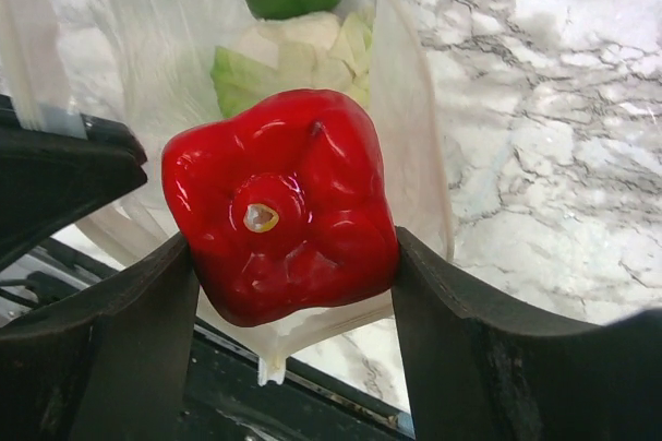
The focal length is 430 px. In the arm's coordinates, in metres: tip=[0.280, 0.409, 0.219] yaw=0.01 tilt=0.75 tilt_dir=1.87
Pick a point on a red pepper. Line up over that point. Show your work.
Red pepper: at (273, 189)
Going straight down, the gripper lands at: (298, 238)
Gap right in the image ~ 0.001 m
Gap up in the image ~ 0.022 m
Image right, in the arm's axes = (cos(yaw), sin(yaw)) = (cos(0.01), sin(0.01)) = (1.000, 0.010)
Image up, in the arm's axes = (-sin(yaw), cos(yaw)) = (-0.010, 1.000)
Move = gap right * image right + gap up * image up = 0.001 * (1.000, 0.010) + 0.022 * (-0.010, 1.000) = (0.001, 0.022) m
New position = tip + move = (0.280, 0.409) + (0.001, 0.022) = (0.281, 0.431) m
Length of the move = sqrt(0.001**2 + 0.022**2) = 0.022 m
Already lined up (within 0.02 m)? 0.022 >= 0.02, so no
